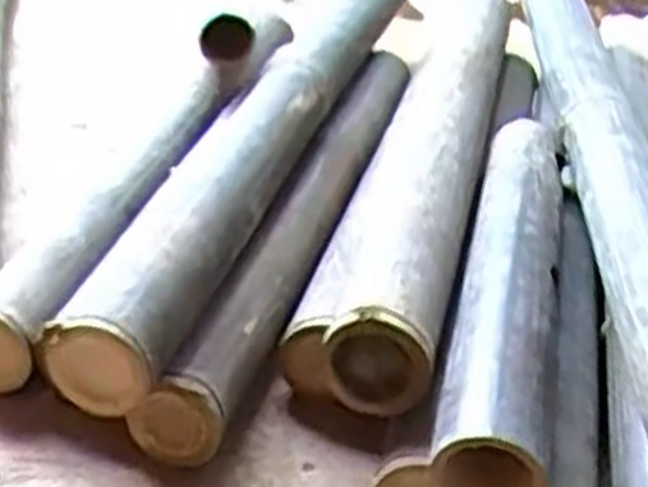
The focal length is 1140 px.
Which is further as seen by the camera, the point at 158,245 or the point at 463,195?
the point at 463,195

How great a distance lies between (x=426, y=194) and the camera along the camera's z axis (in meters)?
0.93

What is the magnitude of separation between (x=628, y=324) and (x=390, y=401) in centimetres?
18.1

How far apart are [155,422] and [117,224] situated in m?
0.27

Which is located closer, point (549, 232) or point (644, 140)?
point (549, 232)

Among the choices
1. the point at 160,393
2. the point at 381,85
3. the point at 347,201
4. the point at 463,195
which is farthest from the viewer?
the point at 381,85

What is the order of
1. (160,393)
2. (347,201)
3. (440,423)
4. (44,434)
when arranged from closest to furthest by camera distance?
(440,423)
(160,393)
(44,434)
(347,201)

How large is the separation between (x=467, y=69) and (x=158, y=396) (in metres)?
0.51

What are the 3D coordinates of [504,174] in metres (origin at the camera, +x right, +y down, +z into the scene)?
(0.162, -0.062, 1.022)

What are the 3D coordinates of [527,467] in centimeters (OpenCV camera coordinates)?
(12.7, 14.0, 71.0)

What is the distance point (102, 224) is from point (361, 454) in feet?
1.09

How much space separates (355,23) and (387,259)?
1.661 feet

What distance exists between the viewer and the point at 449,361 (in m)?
0.81

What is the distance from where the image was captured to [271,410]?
35.51 inches

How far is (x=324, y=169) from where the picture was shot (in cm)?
110.3

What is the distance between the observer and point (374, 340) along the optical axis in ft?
2.63

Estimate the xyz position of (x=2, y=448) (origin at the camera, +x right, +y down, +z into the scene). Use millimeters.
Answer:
(-242, 154, 867)

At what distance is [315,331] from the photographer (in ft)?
2.88

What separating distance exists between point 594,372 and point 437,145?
24.8 cm

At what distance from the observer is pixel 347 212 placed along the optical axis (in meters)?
1.07

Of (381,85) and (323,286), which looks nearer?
(323,286)

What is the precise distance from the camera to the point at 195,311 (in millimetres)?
868

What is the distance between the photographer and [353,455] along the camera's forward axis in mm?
864
